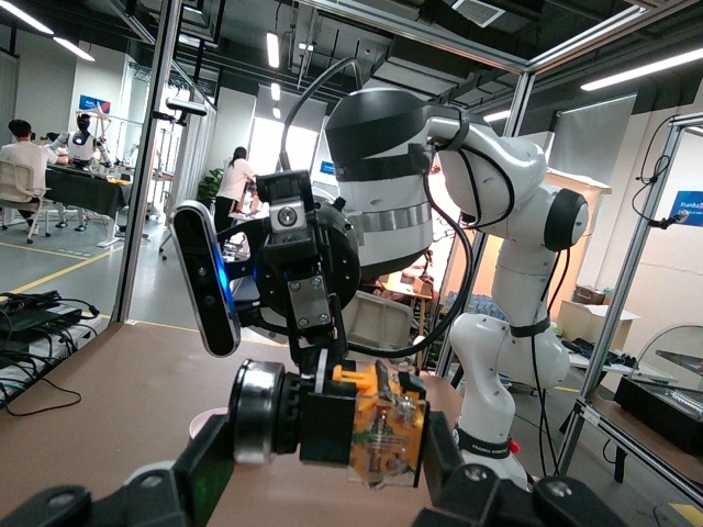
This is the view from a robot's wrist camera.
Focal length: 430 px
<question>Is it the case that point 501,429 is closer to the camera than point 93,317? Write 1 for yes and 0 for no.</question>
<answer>1</answer>
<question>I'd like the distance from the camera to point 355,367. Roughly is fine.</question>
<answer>~163 mm</answer>
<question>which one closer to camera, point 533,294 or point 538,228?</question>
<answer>point 538,228</answer>
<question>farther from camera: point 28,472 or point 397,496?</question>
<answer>point 397,496</answer>
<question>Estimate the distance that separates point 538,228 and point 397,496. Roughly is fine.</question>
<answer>~616 mm</answer>
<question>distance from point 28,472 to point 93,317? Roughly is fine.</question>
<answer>~740 mm</answer>
